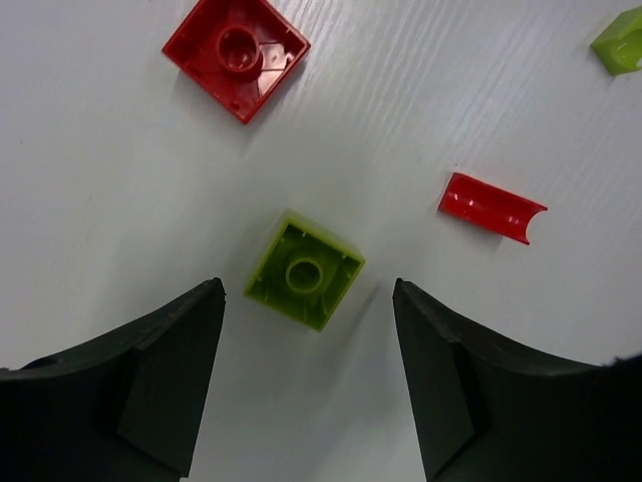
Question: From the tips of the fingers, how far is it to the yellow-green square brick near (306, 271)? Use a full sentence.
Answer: The yellow-green square brick near (306, 271) sits 1.1 centimeters from the gripper's fingertips.

